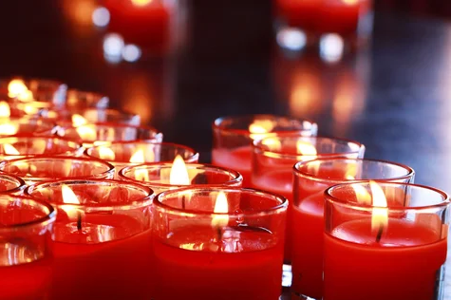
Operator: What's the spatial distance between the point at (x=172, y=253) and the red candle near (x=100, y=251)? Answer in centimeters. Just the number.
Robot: 3.1
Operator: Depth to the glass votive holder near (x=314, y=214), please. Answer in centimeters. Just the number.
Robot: 66.8
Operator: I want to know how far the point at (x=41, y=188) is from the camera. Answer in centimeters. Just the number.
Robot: 63.3
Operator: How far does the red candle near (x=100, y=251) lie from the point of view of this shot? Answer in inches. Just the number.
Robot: 24.0
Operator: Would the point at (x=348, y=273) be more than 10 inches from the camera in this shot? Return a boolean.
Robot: true
